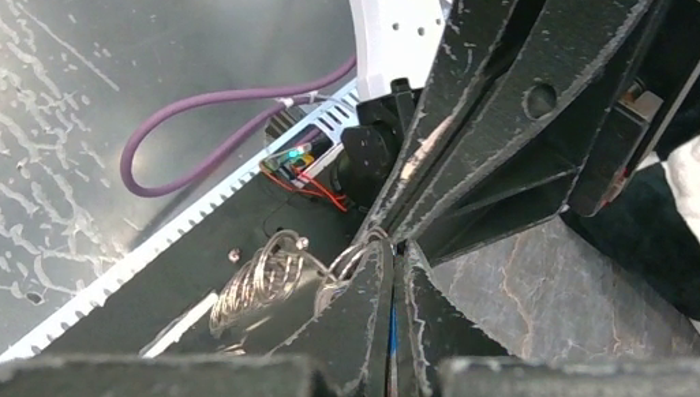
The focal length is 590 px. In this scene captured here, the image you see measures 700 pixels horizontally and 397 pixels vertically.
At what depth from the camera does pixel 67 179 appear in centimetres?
45.1

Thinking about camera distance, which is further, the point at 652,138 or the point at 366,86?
the point at 366,86

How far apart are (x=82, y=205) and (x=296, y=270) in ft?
1.02

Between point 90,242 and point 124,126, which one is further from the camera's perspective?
point 124,126

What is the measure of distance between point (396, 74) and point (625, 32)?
0.26 meters

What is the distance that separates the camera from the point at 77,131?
1.538 ft

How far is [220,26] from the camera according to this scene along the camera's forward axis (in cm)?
55.0

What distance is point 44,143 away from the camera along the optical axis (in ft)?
1.50

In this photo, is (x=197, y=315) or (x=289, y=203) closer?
(x=197, y=315)

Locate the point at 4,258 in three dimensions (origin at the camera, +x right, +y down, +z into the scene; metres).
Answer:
(-0.231, 0.040, 0.417)

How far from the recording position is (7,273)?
41.3cm

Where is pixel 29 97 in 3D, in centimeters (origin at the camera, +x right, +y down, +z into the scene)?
(-24.3, -7.7, 46.9)

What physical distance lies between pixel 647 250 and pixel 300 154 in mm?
308

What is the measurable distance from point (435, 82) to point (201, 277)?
327 millimetres

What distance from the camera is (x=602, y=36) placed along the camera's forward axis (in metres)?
0.13

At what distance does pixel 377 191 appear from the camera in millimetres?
458

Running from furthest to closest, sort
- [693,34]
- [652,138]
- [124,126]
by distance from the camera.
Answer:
[124,126] > [652,138] > [693,34]

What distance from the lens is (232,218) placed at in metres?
0.47

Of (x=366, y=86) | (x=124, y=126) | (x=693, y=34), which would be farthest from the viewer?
(x=124, y=126)

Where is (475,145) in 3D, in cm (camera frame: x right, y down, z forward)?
(3.4, -1.4, 15.5)

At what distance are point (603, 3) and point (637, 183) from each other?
41.8cm

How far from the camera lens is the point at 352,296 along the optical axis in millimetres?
104

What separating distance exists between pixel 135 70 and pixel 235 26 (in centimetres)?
10.2
